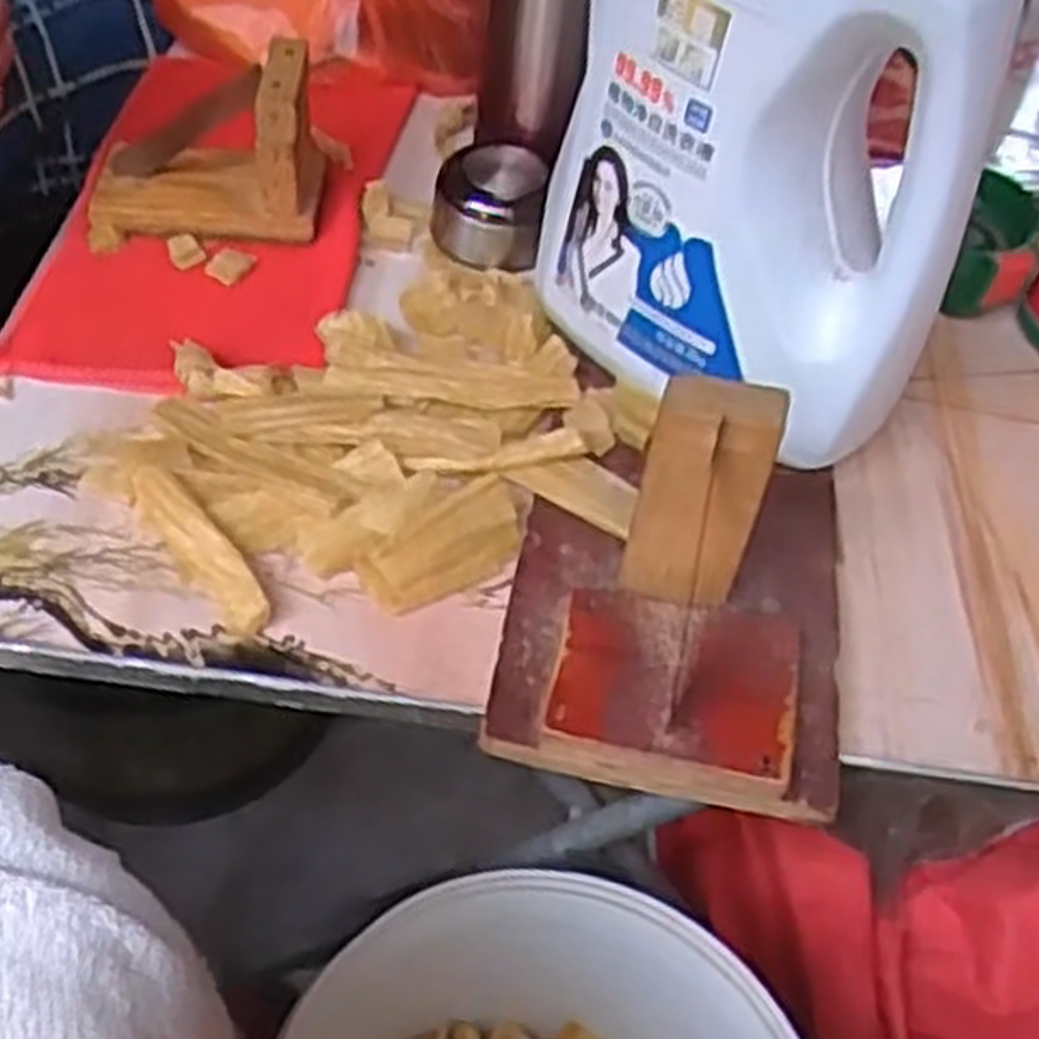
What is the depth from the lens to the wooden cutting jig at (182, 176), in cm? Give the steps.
Opposite edges: (98, 177), (325, 177)
Physical size across the view ≈ 11.1 cm
Apparent size = 325 − 98 = 227 px
Focal length ≈ 1260 px
Depth = focal length × physical size ÷ apparent size = 1260 × 11.1 ÷ 227 = 61.6 cm
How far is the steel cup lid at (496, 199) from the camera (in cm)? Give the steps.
Opposite edges: (488, 142), (488, 269)
Physical size across the view ≈ 6.3 cm
Apparent size = 269 − 142 = 127 px
Depth = focal length × physical size ÷ apparent size = 1260 × 6.3 ÷ 127 = 62.5 cm
